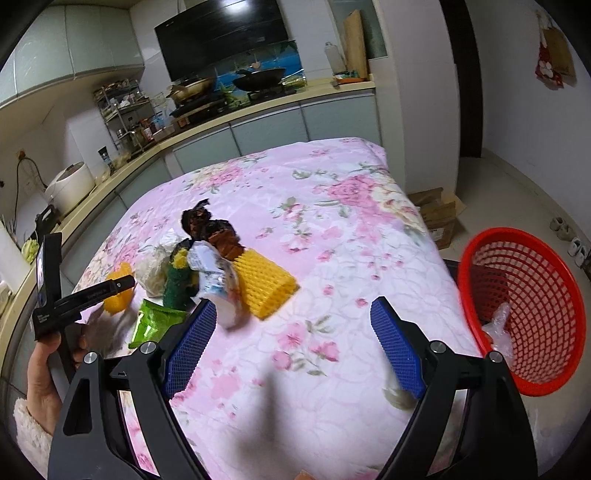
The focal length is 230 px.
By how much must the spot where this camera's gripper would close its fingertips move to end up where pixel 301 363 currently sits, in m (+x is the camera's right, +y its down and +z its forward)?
(0.004, 0.050, 0.017)

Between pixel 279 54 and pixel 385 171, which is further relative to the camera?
pixel 279 54

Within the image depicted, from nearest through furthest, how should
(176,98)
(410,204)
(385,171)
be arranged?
(410,204)
(385,171)
(176,98)

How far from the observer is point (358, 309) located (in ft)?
0.55

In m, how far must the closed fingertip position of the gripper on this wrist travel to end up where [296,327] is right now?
0.05

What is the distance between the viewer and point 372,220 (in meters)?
0.24

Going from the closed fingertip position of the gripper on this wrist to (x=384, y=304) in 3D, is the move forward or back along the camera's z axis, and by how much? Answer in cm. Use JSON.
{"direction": "back", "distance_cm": 2.5}

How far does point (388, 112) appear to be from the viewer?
841 millimetres

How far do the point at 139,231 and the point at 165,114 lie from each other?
4.677 feet

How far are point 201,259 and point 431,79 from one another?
101.8cm

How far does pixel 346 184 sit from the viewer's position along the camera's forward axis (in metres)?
0.31

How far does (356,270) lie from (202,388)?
6.58 inches

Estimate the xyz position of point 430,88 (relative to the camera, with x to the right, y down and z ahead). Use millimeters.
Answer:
(554, -624, 635)

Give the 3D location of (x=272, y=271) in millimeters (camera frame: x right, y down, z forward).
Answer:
(-18, 26, 202)

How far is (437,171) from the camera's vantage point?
0.88 metres

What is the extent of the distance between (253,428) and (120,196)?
99.3 centimetres

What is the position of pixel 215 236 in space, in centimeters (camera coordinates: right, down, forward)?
(-8.0, -0.6, 22.3)

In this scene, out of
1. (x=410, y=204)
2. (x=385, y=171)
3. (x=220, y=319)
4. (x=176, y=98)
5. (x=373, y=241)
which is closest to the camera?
(x=220, y=319)

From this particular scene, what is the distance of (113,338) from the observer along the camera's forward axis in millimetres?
203

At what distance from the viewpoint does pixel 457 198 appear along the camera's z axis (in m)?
0.88

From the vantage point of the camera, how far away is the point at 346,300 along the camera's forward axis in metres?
0.18

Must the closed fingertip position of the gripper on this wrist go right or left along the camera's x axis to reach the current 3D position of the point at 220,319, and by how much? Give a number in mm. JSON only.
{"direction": "left", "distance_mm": 63}

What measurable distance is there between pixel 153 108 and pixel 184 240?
1.74 m

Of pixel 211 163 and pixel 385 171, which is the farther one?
pixel 211 163

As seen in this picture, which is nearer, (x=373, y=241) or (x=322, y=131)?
(x=373, y=241)

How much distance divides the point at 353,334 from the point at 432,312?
0.07 metres

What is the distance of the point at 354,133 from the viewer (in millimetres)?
1039
